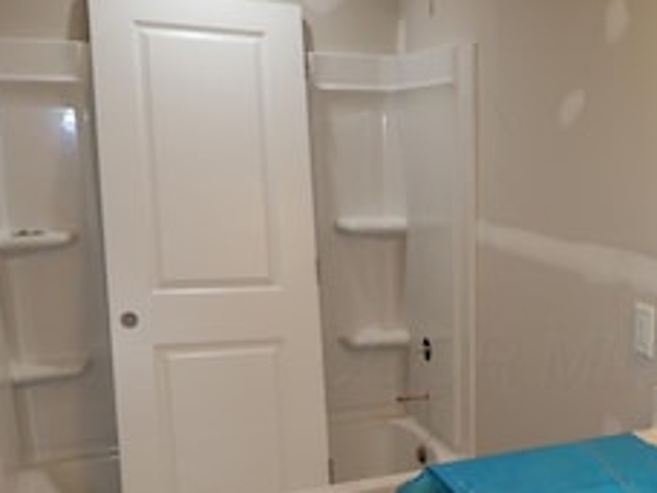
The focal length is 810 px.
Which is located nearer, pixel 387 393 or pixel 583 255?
pixel 583 255

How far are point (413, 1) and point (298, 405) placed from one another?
1560mm

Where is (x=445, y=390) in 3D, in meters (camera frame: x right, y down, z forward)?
(0.44, 0.54, 2.95)

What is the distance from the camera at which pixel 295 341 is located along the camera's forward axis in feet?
9.87

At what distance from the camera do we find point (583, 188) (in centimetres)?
202

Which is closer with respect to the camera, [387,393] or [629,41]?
[629,41]

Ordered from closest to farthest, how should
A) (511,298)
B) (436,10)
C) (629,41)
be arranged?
1. (629,41)
2. (511,298)
3. (436,10)

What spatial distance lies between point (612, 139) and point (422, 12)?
1356 mm

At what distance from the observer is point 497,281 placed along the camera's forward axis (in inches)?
98.5

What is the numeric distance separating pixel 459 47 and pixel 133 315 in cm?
140

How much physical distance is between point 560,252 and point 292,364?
4.02ft

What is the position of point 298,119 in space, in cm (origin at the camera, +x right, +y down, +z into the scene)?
(-8, -44, 306)

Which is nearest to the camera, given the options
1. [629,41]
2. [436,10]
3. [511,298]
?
[629,41]

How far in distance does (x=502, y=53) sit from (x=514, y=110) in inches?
7.3

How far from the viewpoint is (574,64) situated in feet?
6.73

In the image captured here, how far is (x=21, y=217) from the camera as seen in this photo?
3.16 m

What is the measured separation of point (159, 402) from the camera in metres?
2.91

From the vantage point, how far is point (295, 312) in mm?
3012

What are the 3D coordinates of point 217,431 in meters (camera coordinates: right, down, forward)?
(-0.37, 0.66, 2.94)

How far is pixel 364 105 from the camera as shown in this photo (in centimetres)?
334

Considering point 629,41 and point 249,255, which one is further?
point 249,255

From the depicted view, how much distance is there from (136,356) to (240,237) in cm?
53

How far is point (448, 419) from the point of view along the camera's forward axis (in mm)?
2926
